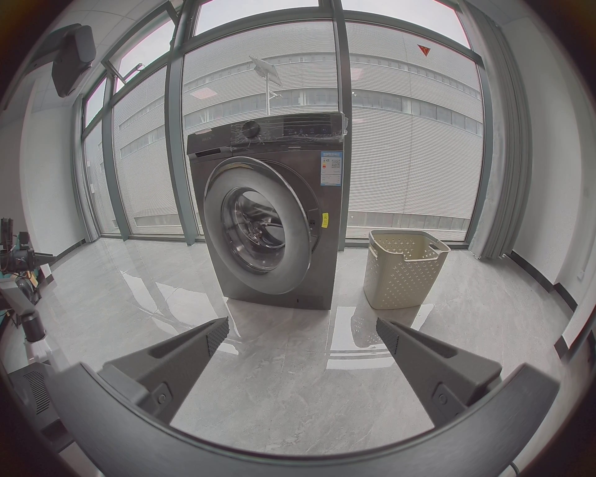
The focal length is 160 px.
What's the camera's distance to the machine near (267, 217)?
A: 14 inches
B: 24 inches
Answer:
B
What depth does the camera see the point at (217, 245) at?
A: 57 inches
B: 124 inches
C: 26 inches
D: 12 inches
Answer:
C
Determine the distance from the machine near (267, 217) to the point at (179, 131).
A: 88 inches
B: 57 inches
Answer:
B
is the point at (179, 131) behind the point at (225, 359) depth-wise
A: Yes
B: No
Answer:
A
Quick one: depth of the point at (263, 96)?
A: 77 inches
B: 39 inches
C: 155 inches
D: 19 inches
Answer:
B
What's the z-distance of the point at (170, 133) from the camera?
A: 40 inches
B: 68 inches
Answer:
A
